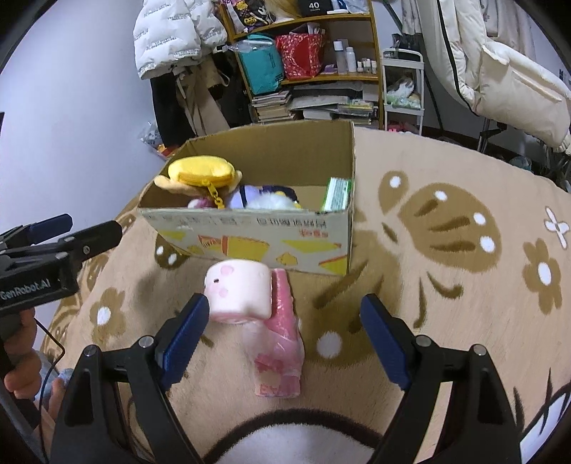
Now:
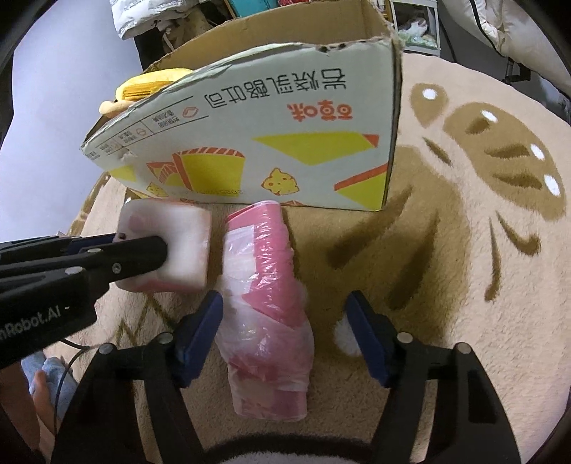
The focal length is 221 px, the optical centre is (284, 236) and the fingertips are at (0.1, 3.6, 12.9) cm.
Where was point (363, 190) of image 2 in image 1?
[334, 266]
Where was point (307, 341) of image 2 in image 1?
[300, 349]
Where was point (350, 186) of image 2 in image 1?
[327, 263]
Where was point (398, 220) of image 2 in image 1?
[357, 281]
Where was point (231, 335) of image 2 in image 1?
[256, 344]
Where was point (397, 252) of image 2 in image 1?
[354, 300]
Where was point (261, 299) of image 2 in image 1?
[275, 324]
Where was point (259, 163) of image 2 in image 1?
[277, 249]
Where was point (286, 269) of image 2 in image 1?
[289, 308]
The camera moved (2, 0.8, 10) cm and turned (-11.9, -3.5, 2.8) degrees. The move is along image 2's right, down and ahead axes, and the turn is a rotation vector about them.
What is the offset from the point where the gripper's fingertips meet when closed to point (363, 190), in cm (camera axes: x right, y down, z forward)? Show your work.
Match in image 1: (334, 266)
Lens distortion: too large to triangulate
Depth ≈ 12.0 cm
Right of the camera ≈ 4.5 cm
Down from the camera ≈ -2.7 cm
From the fingertips = (right, down, depth) - fingertips = (4.5, -2.7, 12.0) - (0.1, 3.6, 12.9) = (4.4, -6.3, -0.9) cm
If I closed now, would that point be between the fingertips? no
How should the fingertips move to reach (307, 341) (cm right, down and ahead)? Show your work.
Match in image 1: (300, 349)
Lens distortion: too large to triangulate
Depth ≈ 11.0 cm
Right of the camera ≈ 1.2 cm
Down from the camera ≈ 5.7 cm
From the fingertips = (right, down, depth) - fingertips = (1.2, 5.7, 11.0) - (0.1, 3.6, 12.9) = (1.1, 2.1, -1.9) cm
If I closed now, would that point be between the fingertips? maybe
